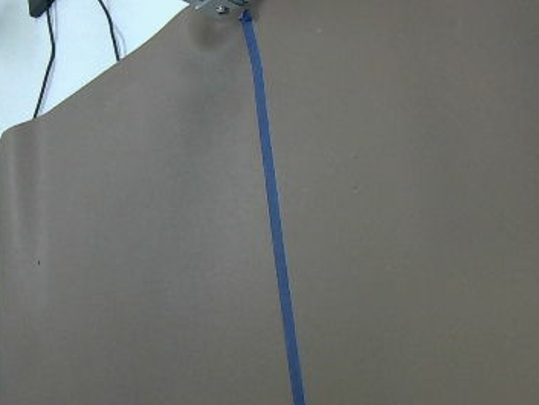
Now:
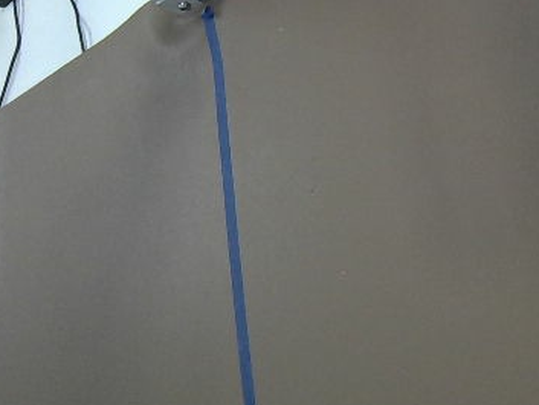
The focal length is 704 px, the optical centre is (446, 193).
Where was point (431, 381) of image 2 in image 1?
[480, 372]
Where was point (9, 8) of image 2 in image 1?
[43, 18]
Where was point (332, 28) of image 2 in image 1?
[370, 27]
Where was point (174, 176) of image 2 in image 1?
[217, 177]
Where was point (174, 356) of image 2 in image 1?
[222, 354]
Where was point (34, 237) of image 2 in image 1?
[79, 241]
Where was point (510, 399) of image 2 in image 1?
out of view
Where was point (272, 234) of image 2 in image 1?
[316, 232]
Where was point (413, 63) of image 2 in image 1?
[452, 59]
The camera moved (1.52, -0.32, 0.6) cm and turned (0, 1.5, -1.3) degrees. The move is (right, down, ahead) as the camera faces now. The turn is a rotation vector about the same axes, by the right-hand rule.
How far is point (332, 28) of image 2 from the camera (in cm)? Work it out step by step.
In image 1: (370, 27)
Lens distortion: small
Without the rotation = (370, 27) rotated by (0, -1.5, 1.3) degrees = (355, 25)
Shift in x = 355 − 332 = 23 px
Pixels from centre = 355 − 446 = -91 px
Depth = (focal length × move right − pixels from centre × move ahead) ÷ shift = (704 × 1.52 − (-91) × 0.6) ÷ 23 = (1070.08 − (-54.6)) ÷ 23 = 1124.68 ÷ 23 = 48.9 cm
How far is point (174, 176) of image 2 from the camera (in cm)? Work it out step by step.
In image 1: (217, 177)
Lens distortion: small
Without the rotation = (217, 177) rotated by (0, -1.5, 1.3) degrees = (197, 171)
Shift in x = 197 − 174 = 23 px
Pixels from centre = 197 − 446 = -249 px
Depth = (focal length × move right − pixels from centre × move ahead) ÷ shift = (704 × 1.52 − (-249) × 0.6) ÷ 23 = (1070.08 − (-149.4)) ÷ 23 = 1219.48 ÷ 23 = 53.0 cm
